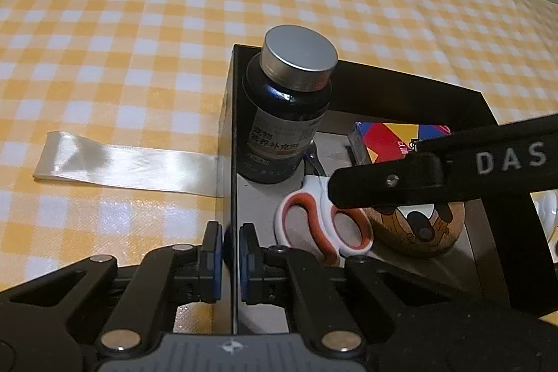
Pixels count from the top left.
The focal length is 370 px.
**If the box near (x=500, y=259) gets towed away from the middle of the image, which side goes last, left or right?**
Left

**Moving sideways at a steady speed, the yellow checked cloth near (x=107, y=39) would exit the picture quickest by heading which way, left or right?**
Left

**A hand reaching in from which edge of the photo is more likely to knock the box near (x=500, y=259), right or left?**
Right

